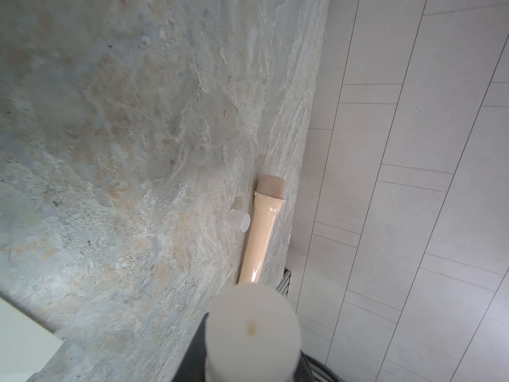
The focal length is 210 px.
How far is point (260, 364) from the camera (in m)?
0.05
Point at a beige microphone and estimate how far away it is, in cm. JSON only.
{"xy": [271, 186], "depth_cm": 32.0}
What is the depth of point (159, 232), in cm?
19.7
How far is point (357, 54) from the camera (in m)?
0.49
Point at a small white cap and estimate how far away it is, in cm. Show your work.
Location: (239, 219)
Edge pixels: (226, 216), (249, 224)
Size in the image = √((249 - 226)² + (224 - 216)²) = 24 px
Actual size ≈ 3.3 cm
Depth = focal length × actual size / size in the image = 210 × 3.3 / 24 = 28.9 cm
